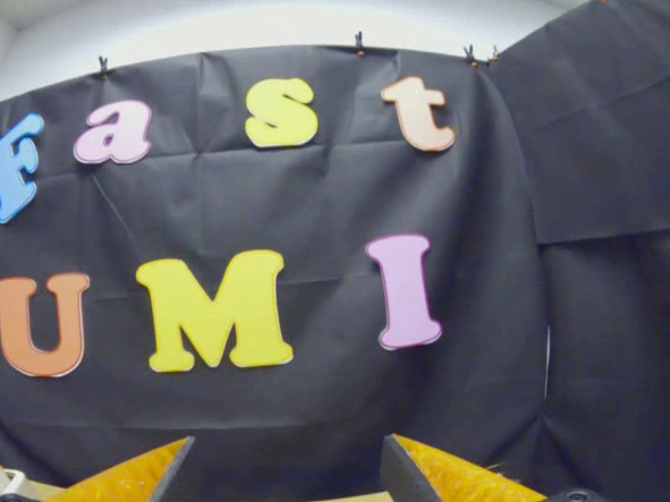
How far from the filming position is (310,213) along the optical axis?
88.9cm

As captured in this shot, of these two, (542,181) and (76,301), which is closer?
(76,301)

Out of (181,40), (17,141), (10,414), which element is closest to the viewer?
(10,414)

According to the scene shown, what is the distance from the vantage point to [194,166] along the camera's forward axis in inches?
33.30

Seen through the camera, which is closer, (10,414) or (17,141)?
(10,414)

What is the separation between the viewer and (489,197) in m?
0.99

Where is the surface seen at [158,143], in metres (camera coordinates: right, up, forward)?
(-0.452, 0.336, 0.839)

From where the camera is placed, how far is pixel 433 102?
3.474 ft

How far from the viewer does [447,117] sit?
1059 mm

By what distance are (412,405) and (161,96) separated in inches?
46.71

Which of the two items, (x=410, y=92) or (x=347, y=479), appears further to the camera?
(x=410, y=92)

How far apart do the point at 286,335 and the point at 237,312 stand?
0.13 meters

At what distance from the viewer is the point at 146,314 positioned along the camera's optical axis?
0.74 m

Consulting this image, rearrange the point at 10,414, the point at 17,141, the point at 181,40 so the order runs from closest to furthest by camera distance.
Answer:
the point at 10,414 < the point at 17,141 < the point at 181,40

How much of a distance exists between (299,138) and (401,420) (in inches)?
34.88

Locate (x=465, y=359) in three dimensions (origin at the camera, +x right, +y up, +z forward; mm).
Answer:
(355, -323, 892)

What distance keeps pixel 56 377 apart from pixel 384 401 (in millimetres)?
824

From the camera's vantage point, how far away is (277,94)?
95.9 centimetres

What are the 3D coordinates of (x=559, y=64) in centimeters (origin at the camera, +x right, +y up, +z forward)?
(71.2, 68.3, 81.0)

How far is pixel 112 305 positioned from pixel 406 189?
81.1cm

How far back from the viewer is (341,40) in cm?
108.1

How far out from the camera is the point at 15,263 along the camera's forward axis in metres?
0.66

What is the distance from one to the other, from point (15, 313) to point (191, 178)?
613 millimetres
